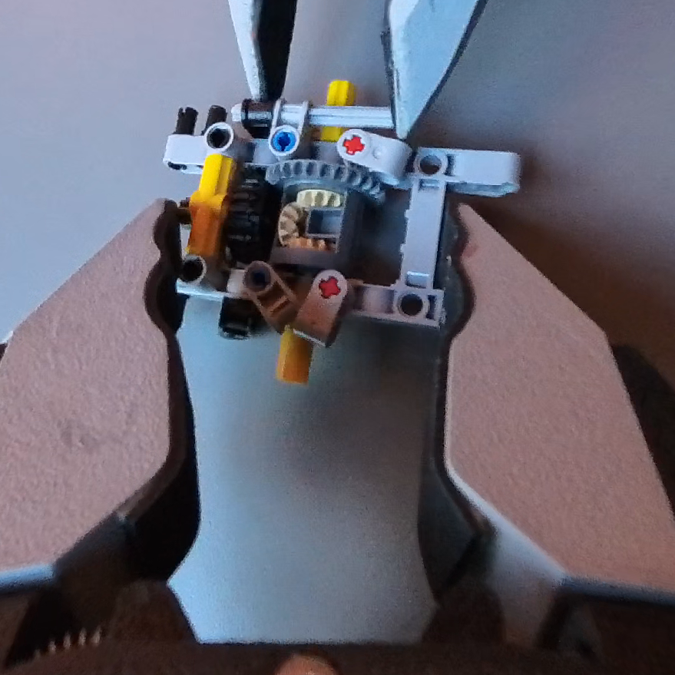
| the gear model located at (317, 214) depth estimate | 13.7 cm. |
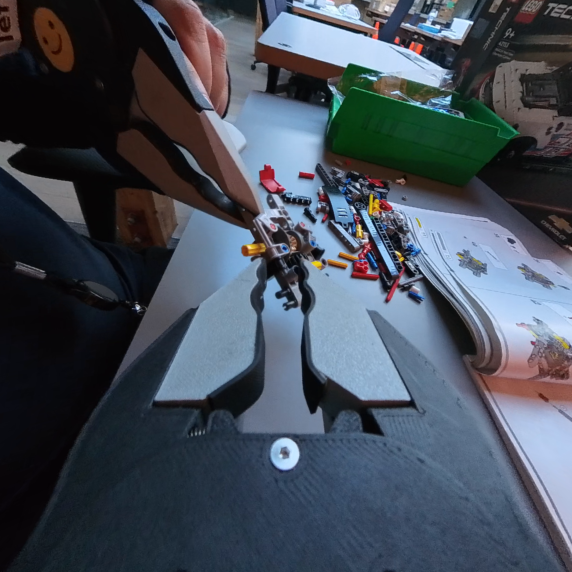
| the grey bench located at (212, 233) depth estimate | 27.2 cm. |
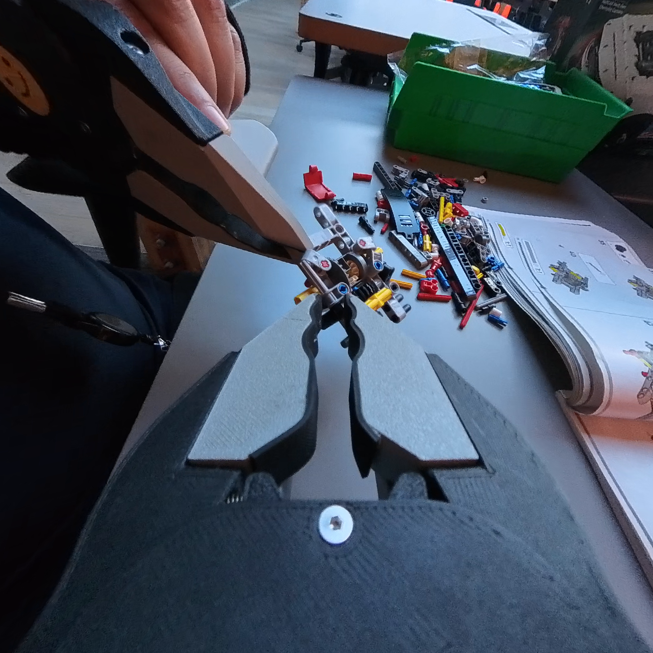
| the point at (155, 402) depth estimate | 18.1 cm. |
